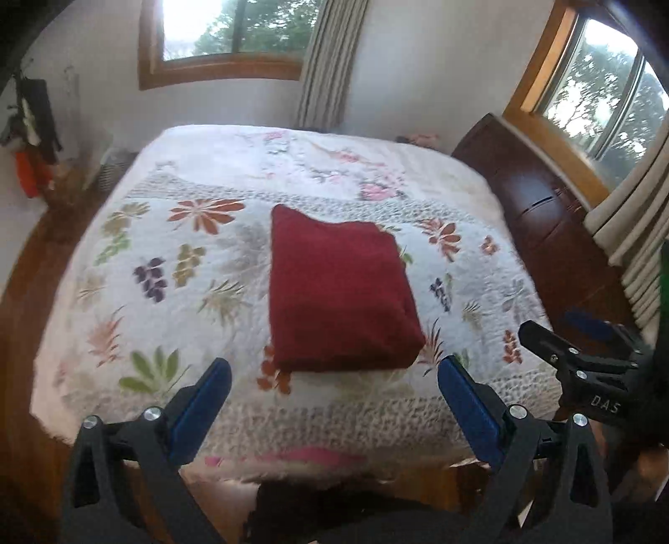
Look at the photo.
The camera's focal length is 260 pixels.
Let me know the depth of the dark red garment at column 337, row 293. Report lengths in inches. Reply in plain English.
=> The distance from the camera to the dark red garment at column 337, row 293 is 15.4 in.
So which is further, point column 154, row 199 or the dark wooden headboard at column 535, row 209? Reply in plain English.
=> Comparing how far point column 154, row 199 and the dark wooden headboard at column 535, row 209 are from the camera, the farther is the dark wooden headboard at column 535, row 209.
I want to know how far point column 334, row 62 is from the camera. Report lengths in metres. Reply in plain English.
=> The distance from the camera to point column 334, row 62 is 1.251 m.
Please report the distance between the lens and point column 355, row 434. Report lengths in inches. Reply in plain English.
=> The range from the camera to point column 355, row 434 is 16.4 in.
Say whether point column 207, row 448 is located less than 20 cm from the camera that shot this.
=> no
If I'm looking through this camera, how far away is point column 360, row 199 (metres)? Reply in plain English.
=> The camera sees point column 360, row 199 at a depth of 0.981 m.
